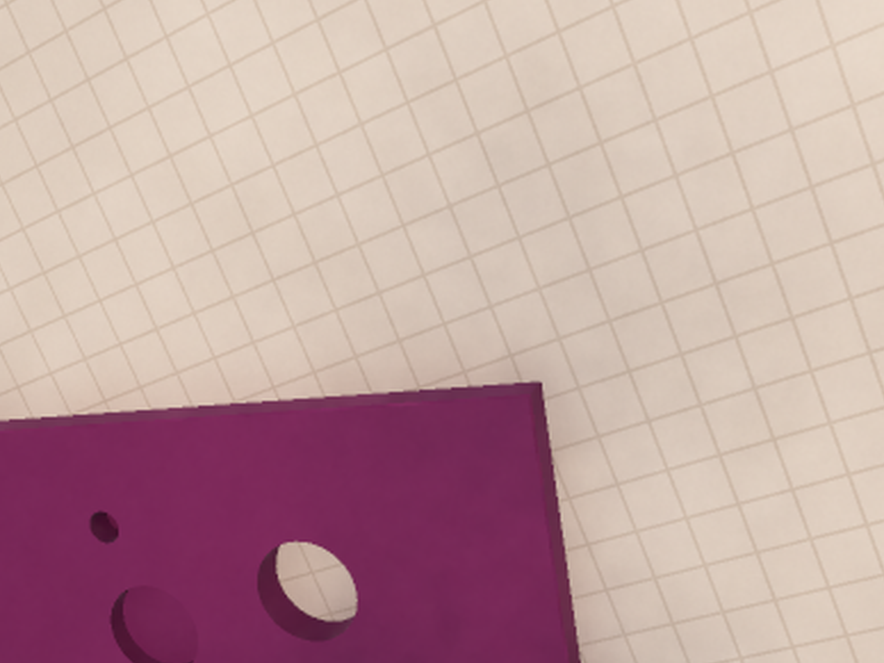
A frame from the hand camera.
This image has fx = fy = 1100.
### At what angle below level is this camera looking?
67 deg

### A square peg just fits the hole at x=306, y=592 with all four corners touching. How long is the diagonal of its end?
2 cm

